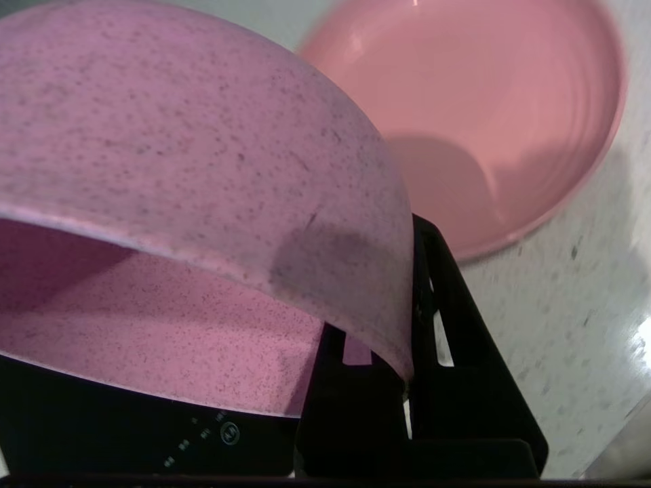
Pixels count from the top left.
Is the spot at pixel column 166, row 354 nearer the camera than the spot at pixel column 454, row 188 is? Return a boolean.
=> true
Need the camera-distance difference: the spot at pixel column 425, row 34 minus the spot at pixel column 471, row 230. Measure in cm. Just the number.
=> 4.5
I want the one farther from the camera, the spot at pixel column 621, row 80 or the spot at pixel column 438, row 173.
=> spot at pixel column 438, row 173
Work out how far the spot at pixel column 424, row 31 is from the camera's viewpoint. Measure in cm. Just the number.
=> 27.6
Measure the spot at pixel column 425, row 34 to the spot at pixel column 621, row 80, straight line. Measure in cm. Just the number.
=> 12.2
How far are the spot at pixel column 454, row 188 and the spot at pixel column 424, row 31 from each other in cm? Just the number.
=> 10.8
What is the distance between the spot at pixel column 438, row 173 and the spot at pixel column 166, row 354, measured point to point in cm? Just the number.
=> 17.3
